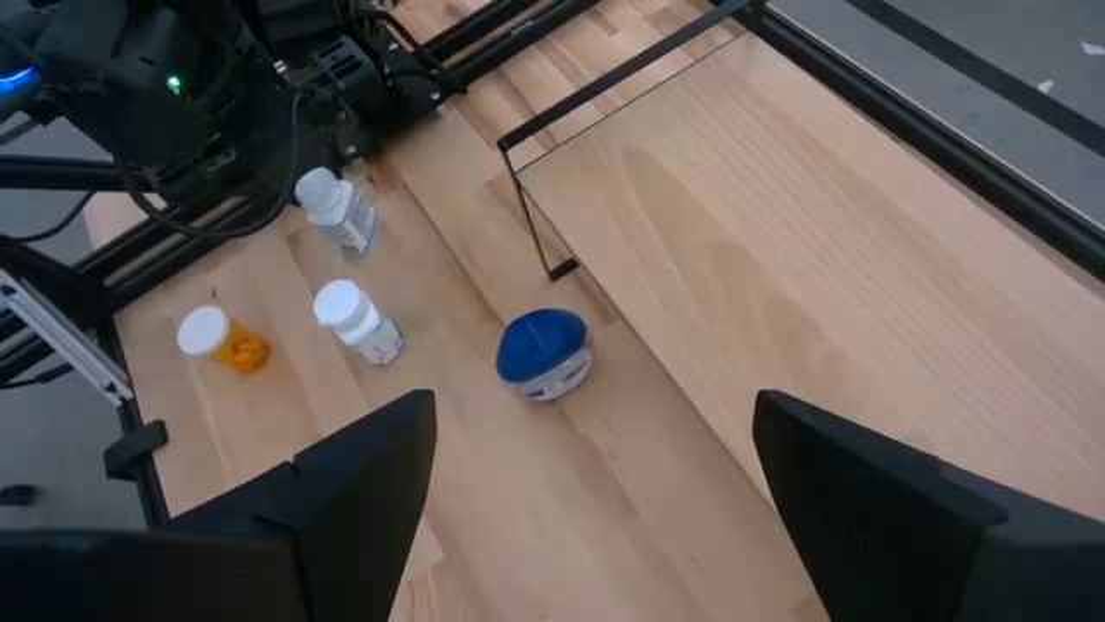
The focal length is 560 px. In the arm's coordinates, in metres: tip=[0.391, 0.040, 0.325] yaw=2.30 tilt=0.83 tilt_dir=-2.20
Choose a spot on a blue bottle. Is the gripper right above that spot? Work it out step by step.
Blue bottle: pixel (544, 351)
Where the gripper would land: (665, 537)
Error right in the image ≈ -0.069 m
Error up in the image ≈ 0.114 m
Image right, in the arm's axes = (cos(yaw), sin(yaw)) = (cos(2.30), sin(2.30)) = (-0.666, 0.746)
Image up, in the arm's axes = (-sin(yaw), cos(yaw)) = (-0.746, -0.666)
Move = error right × image right + error up × image up = -0.069 × (-0.666, 0.746) + 0.114 × (-0.746, -0.666) = (-0.039, -0.127) m
New position = tip + move = (0.391, 0.040) + (-0.039, -0.127) = (0.352, -0.087) m
Length of the move = √((-0.039)² + (-0.127)²) = 0.133 m
Lined up (within 0.02 m)? 0.133 ≥ 0.02, so no
